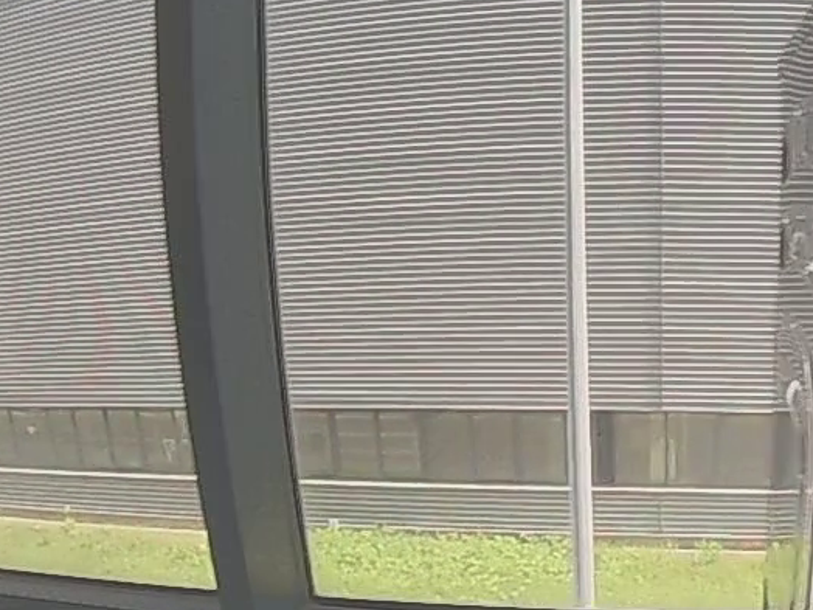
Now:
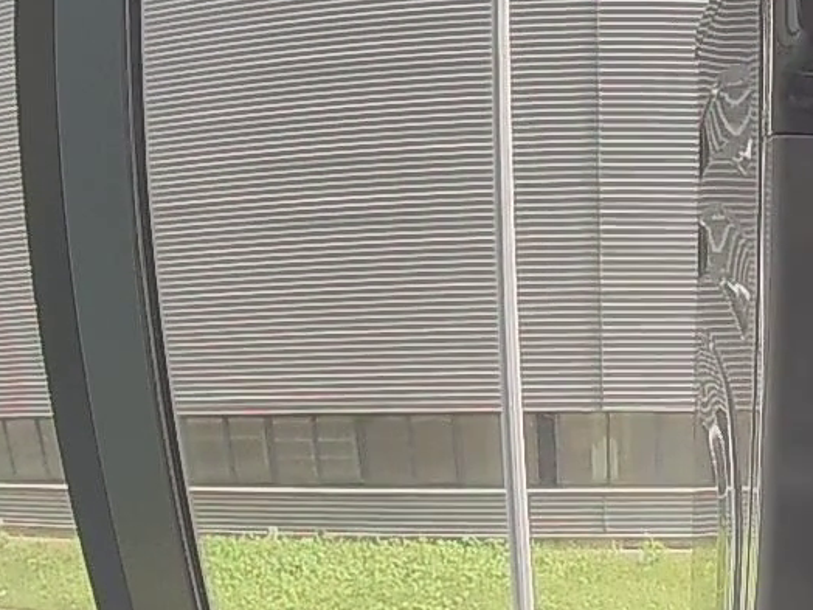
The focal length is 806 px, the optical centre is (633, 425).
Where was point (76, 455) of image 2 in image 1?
[201, 425]
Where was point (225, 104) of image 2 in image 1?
[303, 104]
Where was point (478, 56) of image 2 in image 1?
[549, 59]
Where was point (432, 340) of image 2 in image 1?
[516, 322]
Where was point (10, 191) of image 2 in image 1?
[117, 184]
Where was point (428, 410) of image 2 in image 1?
[512, 386]
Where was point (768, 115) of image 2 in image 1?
out of view
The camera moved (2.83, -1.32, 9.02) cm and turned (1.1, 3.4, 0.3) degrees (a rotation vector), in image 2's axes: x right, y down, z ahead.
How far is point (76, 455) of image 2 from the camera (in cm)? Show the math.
In image 1: (201, 425)
Lens distortion: too large to triangulate
Depth by eye ~ 88.4 cm
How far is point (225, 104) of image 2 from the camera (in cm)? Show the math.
In image 1: (303, 104)
Lens distortion: too large to triangulate
Depth by eye ~ 92.1 cm
